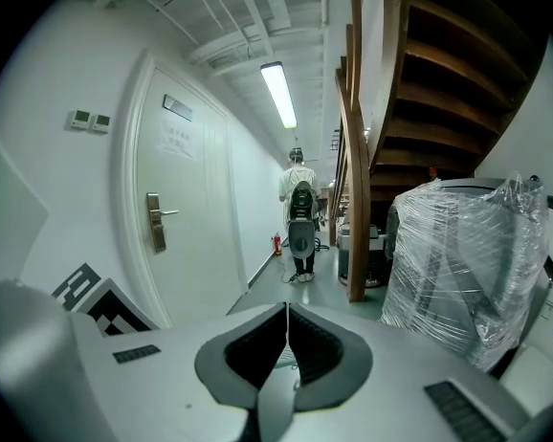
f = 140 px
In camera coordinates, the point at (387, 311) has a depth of 71.2cm.
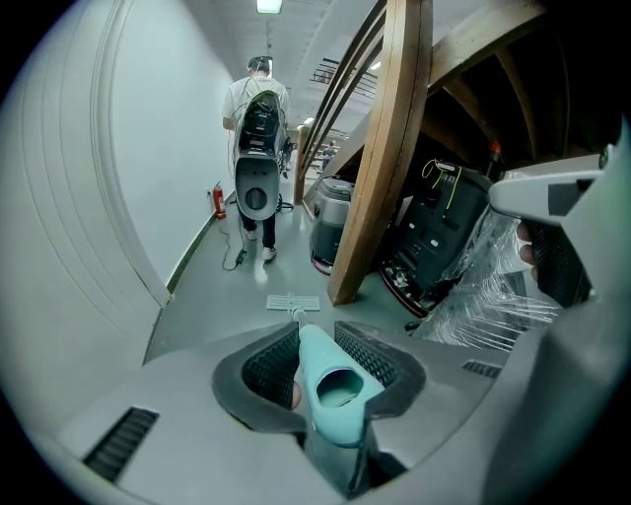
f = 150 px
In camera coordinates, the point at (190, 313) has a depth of 91.4cm.
